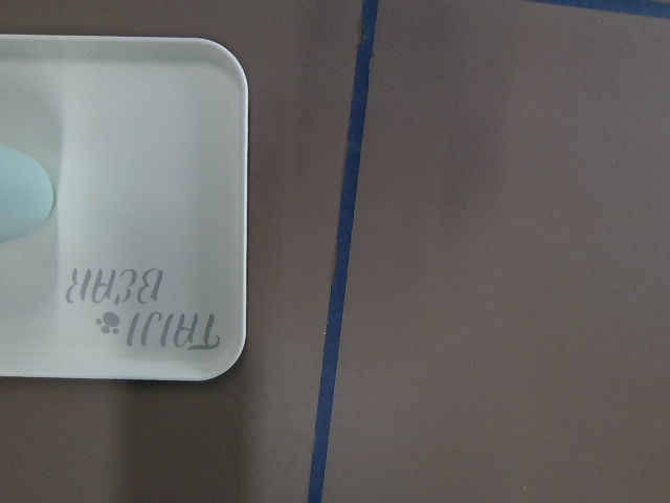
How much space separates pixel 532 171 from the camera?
0.334 meters

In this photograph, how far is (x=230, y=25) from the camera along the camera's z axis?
32.2 cm

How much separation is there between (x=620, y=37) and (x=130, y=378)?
16.17 inches

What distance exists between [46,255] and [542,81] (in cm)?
35.9

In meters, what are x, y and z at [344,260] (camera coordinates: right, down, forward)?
(0.006, 0.007, 0.336)

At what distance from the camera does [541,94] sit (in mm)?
330

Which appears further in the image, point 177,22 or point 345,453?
point 345,453

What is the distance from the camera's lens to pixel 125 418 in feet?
1.121

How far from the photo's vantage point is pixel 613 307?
343 mm

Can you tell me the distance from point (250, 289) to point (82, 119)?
16.0 cm

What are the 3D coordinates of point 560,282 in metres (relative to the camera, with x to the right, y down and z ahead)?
(0.158, 0.023, 0.340)

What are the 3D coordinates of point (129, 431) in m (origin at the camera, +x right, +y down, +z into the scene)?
(-0.147, 0.128, 0.343)

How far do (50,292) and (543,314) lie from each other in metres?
0.343

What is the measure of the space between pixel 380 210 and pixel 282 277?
8.2 cm

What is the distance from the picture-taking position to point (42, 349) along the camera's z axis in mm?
335

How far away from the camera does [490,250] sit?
0.338 meters

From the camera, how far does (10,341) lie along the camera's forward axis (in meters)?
0.334

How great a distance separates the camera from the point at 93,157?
326mm

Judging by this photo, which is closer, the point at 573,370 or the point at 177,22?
the point at 177,22

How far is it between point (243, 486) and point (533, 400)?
0.712 ft

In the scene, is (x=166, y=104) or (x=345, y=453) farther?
(x=345, y=453)
